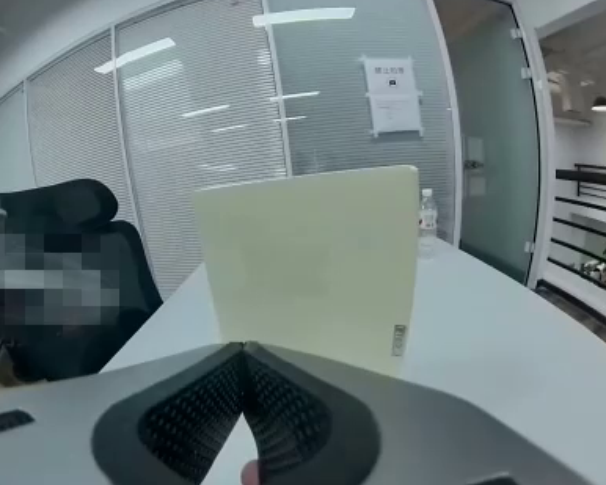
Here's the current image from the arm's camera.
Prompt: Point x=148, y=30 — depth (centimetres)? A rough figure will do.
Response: 105 centimetres from the camera.

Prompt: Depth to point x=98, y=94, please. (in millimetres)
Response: Roughly 1129 millimetres.

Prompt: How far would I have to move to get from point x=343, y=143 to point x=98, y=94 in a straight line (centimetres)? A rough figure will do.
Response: Roughly 177 centimetres in a straight line.

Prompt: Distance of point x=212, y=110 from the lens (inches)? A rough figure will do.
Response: Estimated at 50 inches.

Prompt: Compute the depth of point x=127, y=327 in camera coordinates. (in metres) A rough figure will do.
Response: 0.55 metres.

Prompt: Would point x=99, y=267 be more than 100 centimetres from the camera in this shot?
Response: no

